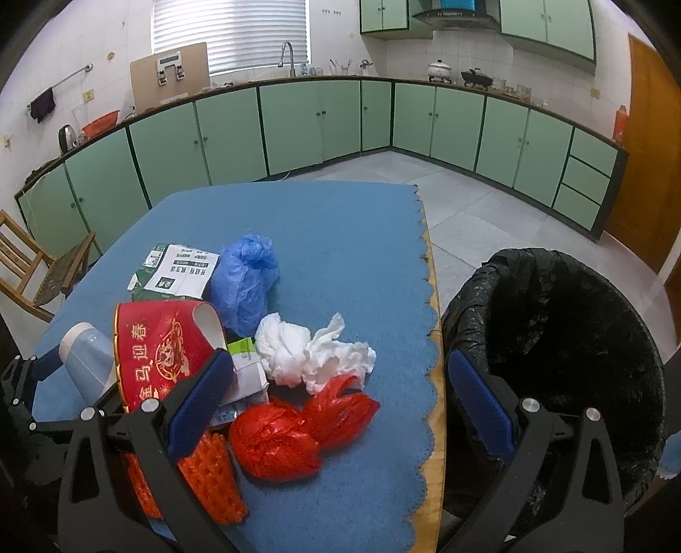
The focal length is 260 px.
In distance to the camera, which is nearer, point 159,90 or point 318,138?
point 159,90

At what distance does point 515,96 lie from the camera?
1.284 metres

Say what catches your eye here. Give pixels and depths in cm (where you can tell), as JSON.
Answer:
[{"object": "brown door", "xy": [651, 149]}, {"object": "blue plastic bag", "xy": [249, 280], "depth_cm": 19.3}, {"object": "black bag", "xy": [561, 362]}, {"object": "red plastic bag", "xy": [297, 430], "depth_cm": 12.8}]

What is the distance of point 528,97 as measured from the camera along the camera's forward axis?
47.10 inches

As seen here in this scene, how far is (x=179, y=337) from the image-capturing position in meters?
0.128

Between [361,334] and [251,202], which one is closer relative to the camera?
[361,334]

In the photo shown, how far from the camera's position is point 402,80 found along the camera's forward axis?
1.849 m

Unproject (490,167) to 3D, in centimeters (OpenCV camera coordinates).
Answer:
(119.1, -88.2, 170.4)

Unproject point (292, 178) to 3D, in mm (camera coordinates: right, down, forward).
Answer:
(-371, -747, 1834)

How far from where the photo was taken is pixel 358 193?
0.424 metres

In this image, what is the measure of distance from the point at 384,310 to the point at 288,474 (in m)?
0.163

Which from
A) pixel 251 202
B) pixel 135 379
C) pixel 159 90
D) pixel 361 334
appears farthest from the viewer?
pixel 159 90

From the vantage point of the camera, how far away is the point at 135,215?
1197mm

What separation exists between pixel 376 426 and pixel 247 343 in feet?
0.356

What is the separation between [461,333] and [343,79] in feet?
7.074

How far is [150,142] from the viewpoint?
1.052 metres

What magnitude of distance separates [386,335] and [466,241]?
1.174 meters

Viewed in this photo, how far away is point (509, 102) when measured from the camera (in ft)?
4.178
